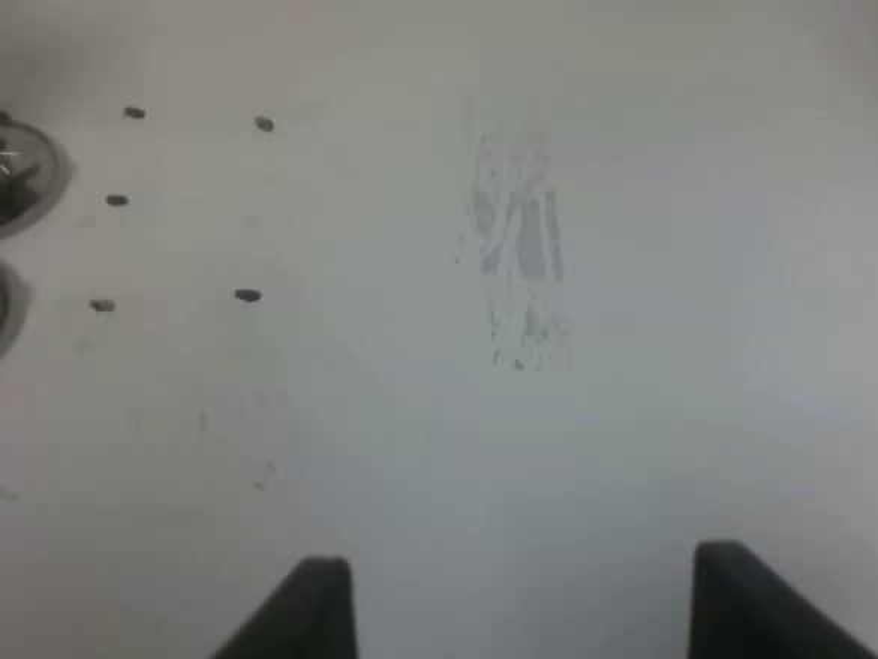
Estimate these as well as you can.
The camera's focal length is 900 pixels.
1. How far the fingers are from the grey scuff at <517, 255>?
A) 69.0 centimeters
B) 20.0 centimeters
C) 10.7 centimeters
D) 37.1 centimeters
D
